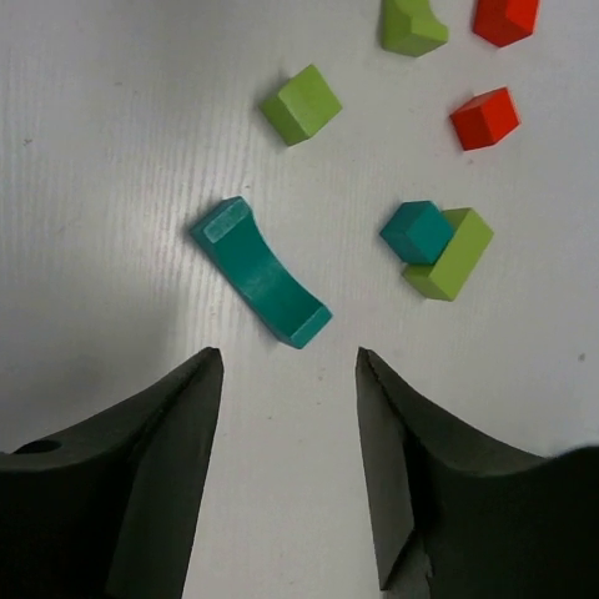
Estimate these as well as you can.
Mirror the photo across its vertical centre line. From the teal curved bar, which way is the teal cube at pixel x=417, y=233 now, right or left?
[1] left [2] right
[1] left
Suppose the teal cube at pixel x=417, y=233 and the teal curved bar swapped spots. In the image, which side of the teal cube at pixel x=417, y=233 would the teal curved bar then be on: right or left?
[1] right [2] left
[1] right
